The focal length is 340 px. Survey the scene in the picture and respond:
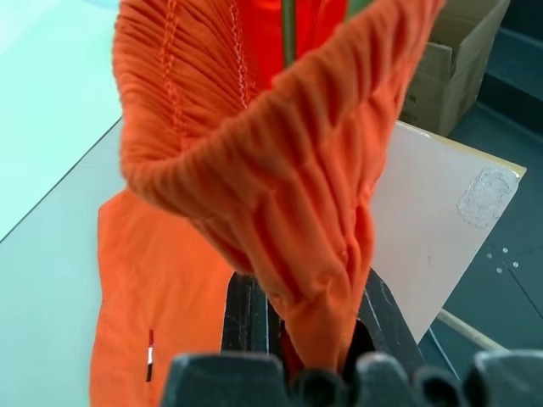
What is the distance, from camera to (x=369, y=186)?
2.81 inches

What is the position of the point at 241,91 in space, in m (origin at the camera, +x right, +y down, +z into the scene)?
(-0.009, -0.039, 0.119)

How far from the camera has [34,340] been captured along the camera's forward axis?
12.25 inches

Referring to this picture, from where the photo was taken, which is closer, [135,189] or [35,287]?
[135,189]

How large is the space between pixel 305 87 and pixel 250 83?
7.3cm

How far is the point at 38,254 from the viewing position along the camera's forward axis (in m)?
0.37

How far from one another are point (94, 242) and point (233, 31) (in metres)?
0.30

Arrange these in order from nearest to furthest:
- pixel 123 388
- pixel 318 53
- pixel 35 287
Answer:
pixel 318 53 < pixel 123 388 < pixel 35 287

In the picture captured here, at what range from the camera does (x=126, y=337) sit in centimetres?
25.9

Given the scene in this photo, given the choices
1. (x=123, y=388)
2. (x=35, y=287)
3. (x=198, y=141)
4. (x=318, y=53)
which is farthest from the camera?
(x=35, y=287)

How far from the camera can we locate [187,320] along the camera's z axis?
0.836 feet

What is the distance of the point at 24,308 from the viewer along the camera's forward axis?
334 mm

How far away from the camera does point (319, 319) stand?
62 mm

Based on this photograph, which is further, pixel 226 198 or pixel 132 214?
pixel 132 214

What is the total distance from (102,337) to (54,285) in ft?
0.38

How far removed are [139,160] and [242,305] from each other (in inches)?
1.48

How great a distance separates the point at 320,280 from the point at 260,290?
0.56 inches

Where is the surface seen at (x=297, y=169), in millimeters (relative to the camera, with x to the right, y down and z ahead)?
(6, -6, 62)

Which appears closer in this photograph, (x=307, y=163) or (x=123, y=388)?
(x=307, y=163)

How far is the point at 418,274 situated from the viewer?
0.26 metres

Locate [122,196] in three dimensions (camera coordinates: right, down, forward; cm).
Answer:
(-14.0, -0.6, 32.4)

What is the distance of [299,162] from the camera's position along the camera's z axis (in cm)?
6.1
